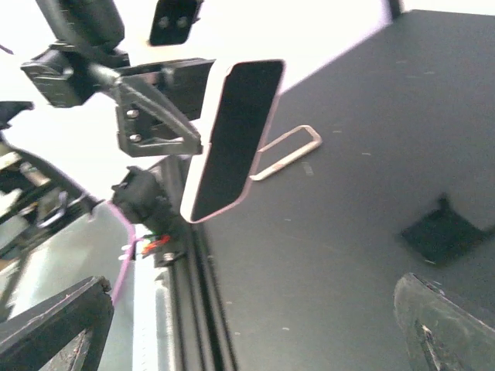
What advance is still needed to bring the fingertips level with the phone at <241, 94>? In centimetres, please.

I'd say 14.5 cm.

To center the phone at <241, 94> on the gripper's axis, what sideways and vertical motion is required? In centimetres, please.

Move the gripper 0.7 cm to the left and 3.7 cm up.

